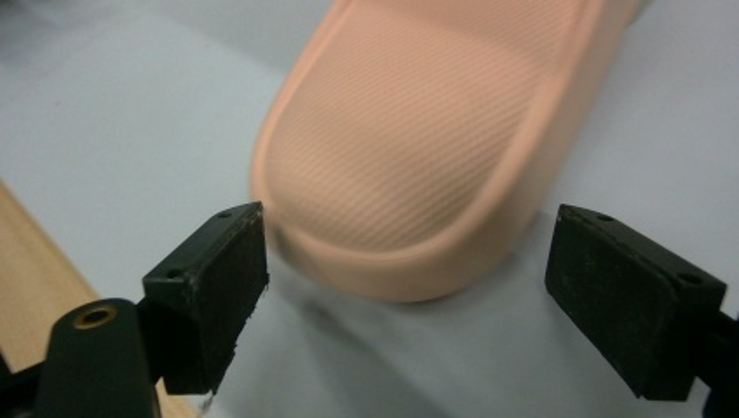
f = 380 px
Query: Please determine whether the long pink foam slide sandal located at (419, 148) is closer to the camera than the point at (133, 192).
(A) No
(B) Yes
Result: (B) Yes
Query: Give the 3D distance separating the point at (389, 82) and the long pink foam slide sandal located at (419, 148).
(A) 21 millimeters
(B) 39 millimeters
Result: (A) 21 millimeters
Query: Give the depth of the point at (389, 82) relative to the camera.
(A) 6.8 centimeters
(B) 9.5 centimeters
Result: (B) 9.5 centimeters
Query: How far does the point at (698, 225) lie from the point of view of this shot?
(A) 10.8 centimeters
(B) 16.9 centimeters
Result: (A) 10.8 centimeters
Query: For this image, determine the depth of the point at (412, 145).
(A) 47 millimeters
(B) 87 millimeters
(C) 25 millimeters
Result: (B) 87 millimeters
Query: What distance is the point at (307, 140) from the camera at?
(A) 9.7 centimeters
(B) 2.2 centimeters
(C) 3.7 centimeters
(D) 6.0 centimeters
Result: (A) 9.7 centimeters
